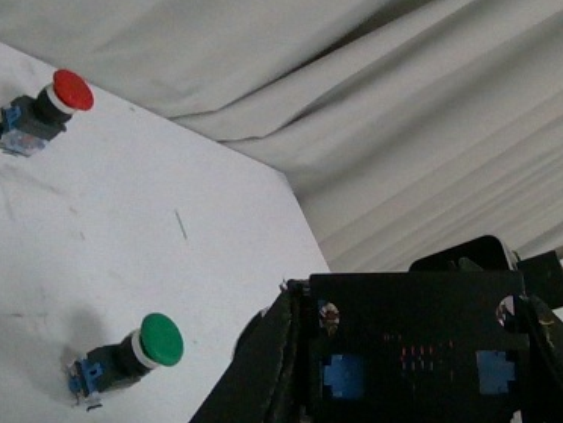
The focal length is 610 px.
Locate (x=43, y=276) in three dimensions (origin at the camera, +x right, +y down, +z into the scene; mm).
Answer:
(-176, 47, 474)

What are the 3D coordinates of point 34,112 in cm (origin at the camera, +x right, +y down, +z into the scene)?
(-19.5, -7.9, 49.8)

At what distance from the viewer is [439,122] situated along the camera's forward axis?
1025mm

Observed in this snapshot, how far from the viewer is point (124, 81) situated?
0.678 metres

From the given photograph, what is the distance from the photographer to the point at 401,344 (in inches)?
3.48

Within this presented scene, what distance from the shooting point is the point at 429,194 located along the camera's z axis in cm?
123.8

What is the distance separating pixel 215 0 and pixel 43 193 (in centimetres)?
25.1

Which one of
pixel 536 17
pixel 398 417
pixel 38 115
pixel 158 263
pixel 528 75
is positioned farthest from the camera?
pixel 528 75

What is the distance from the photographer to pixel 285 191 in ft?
3.488

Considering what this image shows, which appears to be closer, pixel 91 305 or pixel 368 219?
pixel 91 305

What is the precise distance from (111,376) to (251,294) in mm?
330

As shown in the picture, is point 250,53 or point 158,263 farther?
point 250,53

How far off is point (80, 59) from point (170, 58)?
9.2 cm

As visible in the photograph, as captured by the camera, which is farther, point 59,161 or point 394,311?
point 59,161

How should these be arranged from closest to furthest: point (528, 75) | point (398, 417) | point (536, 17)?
point (398, 417) < point (536, 17) < point (528, 75)

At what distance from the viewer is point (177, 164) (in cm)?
75.7

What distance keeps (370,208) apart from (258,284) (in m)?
0.404

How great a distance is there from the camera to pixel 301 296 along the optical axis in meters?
0.096

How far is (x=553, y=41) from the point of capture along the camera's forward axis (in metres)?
0.928

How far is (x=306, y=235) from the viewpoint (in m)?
1.035

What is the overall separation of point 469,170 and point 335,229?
0.307 meters

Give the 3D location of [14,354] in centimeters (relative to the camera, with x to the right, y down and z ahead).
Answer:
(-17.1, 9.1, 41.7)

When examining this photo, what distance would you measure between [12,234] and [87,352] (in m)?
0.103
